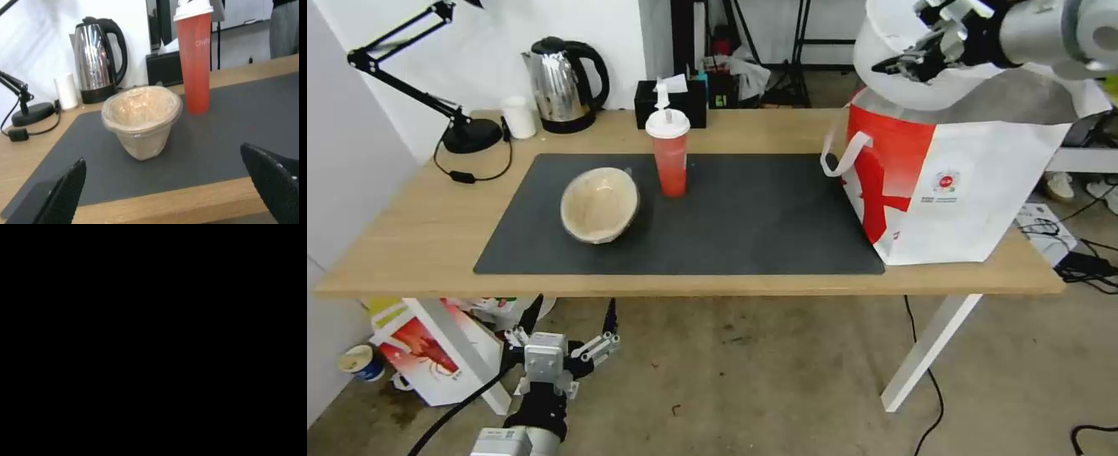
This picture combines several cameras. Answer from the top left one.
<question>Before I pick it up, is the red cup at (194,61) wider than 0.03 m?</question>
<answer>Yes</answer>
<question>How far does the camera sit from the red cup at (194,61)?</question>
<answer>43.1 cm</answer>
